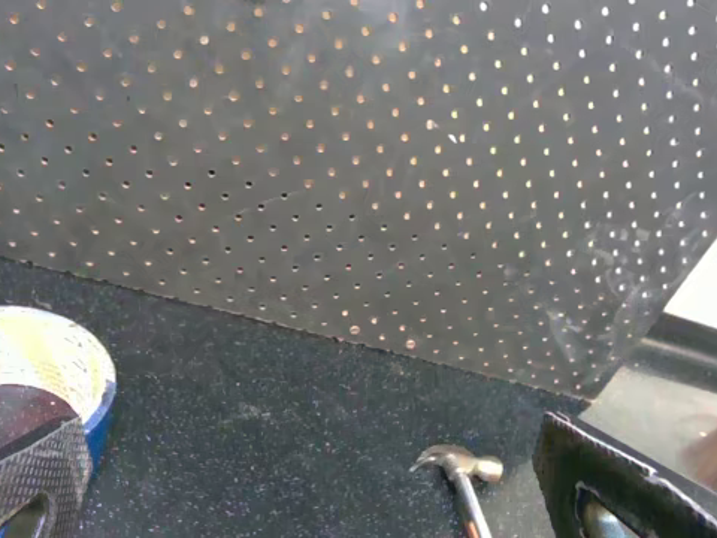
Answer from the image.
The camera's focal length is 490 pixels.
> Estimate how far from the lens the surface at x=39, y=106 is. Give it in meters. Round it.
The surface at x=39, y=106 sits about 0.28 m away.
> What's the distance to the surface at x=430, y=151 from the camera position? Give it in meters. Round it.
0.34 m.
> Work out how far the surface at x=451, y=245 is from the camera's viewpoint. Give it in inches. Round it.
About 15 in.
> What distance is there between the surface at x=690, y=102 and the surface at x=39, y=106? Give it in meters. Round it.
approx 0.42 m
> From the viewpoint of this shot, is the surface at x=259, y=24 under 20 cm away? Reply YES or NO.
NO.
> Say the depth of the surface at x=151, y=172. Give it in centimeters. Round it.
It's roughly 31 cm from the lens.
